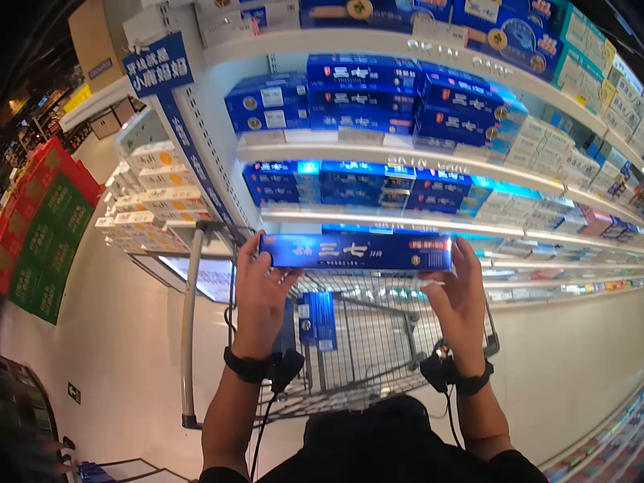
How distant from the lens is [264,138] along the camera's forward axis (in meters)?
0.50

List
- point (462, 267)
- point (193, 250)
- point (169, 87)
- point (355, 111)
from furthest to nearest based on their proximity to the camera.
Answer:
1. point (193, 250)
2. point (355, 111)
3. point (169, 87)
4. point (462, 267)

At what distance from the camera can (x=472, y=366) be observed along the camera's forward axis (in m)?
0.23

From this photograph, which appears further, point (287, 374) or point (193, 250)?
point (193, 250)

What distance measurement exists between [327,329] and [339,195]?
0.48 m

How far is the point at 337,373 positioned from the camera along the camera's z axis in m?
0.83

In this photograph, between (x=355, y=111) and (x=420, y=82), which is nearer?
(x=420, y=82)

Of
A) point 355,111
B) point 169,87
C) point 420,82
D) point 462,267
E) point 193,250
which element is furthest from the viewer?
point 193,250

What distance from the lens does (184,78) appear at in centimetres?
28.3

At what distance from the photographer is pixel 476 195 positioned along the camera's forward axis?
572 mm

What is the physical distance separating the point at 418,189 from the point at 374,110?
9.13 inches

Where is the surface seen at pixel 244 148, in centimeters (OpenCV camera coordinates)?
(-17.8, -21.3, 52.1)

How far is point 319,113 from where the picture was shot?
48.5 centimetres

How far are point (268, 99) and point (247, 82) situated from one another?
4.03 inches

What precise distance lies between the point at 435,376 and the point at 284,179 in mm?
542

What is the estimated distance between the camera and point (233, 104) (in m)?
0.47

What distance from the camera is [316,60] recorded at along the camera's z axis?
401mm

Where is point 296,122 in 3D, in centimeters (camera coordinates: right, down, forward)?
(-6.0, -26.8, 51.3)

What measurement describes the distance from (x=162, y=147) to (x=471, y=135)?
0.72 metres

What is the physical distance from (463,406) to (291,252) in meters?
0.33

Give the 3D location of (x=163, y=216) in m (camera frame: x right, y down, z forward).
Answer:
(-0.478, -0.078, 0.634)

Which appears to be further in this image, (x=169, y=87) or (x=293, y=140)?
(x=293, y=140)

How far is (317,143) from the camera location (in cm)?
50.6
